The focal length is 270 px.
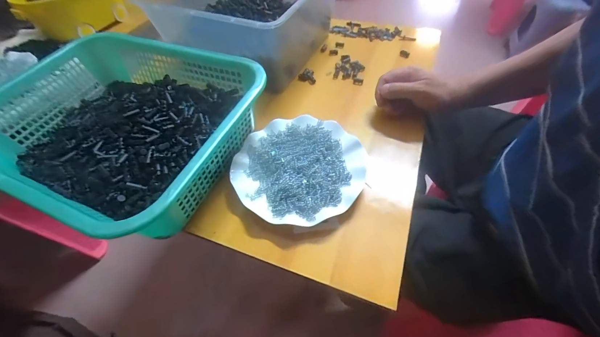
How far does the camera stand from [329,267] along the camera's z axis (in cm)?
31.8

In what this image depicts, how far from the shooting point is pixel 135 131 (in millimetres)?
400

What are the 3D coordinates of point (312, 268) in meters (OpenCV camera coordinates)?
(0.014, 0.118, 0.318)

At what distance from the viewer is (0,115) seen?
0.410m

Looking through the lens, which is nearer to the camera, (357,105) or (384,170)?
(384,170)

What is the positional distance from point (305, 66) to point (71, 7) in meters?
0.583

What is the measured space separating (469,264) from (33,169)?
2.064 ft

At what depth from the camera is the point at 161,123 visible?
0.409m

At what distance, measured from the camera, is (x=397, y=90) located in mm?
416

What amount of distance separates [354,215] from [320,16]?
0.481m

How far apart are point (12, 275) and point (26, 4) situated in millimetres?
867

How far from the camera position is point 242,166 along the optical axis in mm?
388

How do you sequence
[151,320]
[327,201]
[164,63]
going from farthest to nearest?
1. [151,320]
2. [164,63]
3. [327,201]

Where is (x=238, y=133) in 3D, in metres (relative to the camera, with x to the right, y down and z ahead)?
(-0.089, -0.051, 0.392)

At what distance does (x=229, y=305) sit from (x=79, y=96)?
695 mm

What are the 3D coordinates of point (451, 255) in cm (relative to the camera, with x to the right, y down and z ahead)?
(20.0, 11.5, 35.6)

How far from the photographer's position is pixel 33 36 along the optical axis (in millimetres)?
724

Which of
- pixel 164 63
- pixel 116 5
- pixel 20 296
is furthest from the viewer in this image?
pixel 20 296

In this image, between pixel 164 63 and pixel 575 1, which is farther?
pixel 575 1

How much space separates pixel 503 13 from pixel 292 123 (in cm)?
171.9

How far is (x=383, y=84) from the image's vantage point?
42.4cm

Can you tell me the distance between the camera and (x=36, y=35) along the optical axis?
2.355ft
